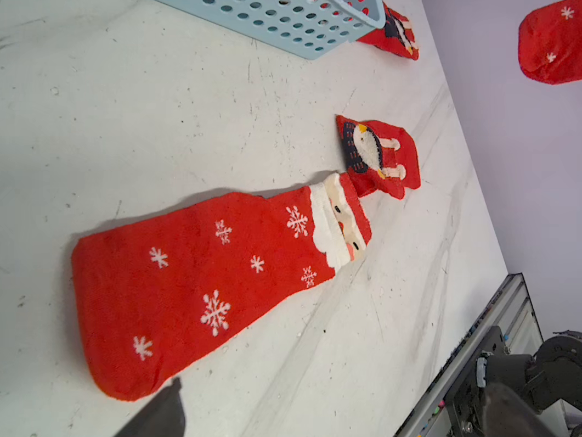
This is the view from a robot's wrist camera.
The TCP, moving up or down in the tool frame to center on the blue basket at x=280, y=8, needs to go 8 centimetres up.
The fingertips would come level with the snowflake sock at x=181, y=276 after a forward move of 11 centimetres.
In the left-right direction, the snowflake sock at x=181, y=276 is displaced from the claw by 9 centimetres left.
